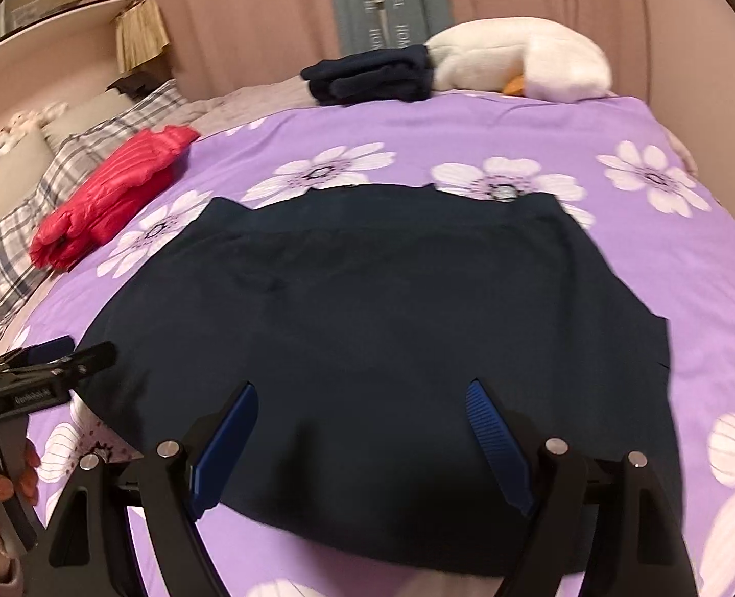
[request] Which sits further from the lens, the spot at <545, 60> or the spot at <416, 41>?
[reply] spot at <416, 41>
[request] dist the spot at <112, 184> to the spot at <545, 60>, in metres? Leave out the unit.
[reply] 1.025
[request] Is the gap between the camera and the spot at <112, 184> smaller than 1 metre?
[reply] Yes
